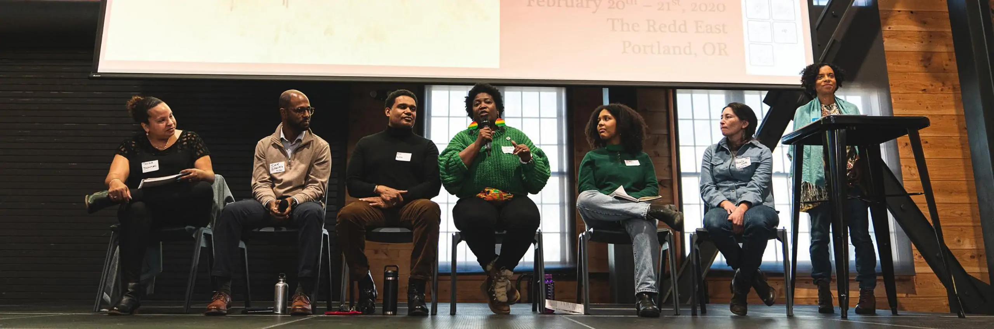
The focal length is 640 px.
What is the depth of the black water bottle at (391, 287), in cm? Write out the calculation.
Edge pixels: (391, 264), (389, 315)
Real span ≈ 18.8 cm
Apparent span = sqrt((391 - 389)^2 + (315 - 264)^2) = 51 px
Distance = focal length * real span / apparent span = 640 * 18.8 / 51 = 235.9 cm
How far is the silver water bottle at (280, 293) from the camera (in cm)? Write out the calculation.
Edge pixels: (282, 272), (280, 314)
Real span ≈ 15.8 cm
Apparent span = sqrt((282 - 280)^2 + (314 - 272)^2) = 42 px
Distance = focal length * real span / apparent span = 640 * 15.8 / 42 = 240.8 cm
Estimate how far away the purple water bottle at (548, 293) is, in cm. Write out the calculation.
Edge pixels: (550, 273), (548, 313)
Real span ≈ 19.4 cm
Apparent span = sqrt((550 - 548)^2 + (313 - 273)^2) = 40 px
Distance = focal length * real span / apparent span = 640 * 19.4 / 40 = 310.4 cm
